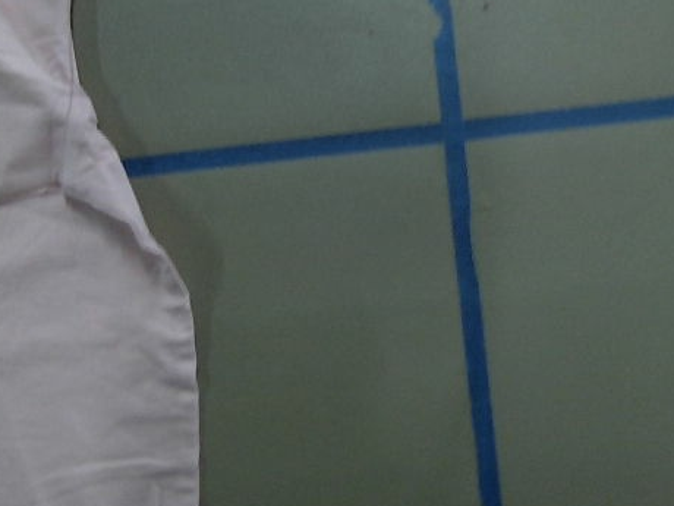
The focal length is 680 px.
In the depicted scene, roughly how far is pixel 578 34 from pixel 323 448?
9.00 inches

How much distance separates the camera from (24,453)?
13.03 inches

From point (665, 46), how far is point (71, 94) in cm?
28.1

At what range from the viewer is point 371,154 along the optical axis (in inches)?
12.70

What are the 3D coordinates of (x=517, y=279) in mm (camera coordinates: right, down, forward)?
(85, 12, 318)

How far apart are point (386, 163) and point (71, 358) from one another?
0.180m

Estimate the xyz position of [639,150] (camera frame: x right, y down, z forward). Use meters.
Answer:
(0.140, -0.048, 0.315)

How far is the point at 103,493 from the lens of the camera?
329 millimetres

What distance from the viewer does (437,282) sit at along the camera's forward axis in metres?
0.320

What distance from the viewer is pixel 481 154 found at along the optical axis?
319 mm

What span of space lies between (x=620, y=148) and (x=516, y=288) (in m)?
0.080

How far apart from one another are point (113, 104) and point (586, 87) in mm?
226

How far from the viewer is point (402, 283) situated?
0.321 meters

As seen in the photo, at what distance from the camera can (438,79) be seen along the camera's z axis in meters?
0.321

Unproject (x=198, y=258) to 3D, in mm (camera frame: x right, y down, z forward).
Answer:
(-67, 3, 327)

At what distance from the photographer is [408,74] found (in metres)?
0.322

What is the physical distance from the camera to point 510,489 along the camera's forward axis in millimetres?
317
